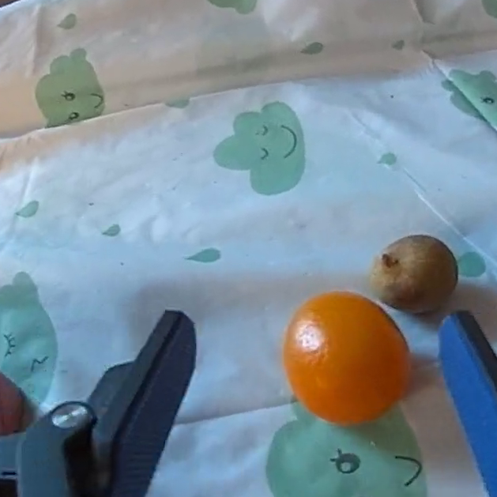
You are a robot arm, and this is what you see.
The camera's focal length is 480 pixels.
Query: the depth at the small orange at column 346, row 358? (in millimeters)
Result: approx. 122 millimeters
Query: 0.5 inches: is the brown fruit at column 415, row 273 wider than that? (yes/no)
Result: yes
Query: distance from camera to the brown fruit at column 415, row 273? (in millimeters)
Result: approx. 149 millimeters
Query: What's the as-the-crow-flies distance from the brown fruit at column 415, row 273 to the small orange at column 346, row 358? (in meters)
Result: approx. 0.040 meters
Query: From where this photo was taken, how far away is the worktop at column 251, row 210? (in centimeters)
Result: approx. 20.1 centimeters
